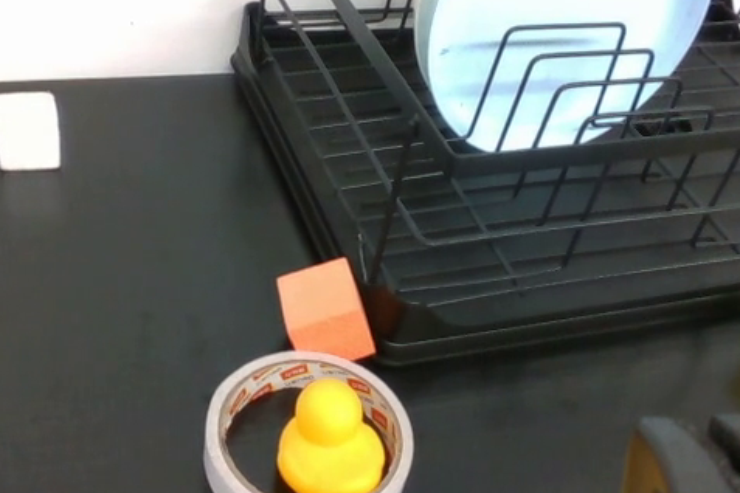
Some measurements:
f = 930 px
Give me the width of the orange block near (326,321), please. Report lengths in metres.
about 0.040 metres

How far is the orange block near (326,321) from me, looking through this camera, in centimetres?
about 46.7 centimetres

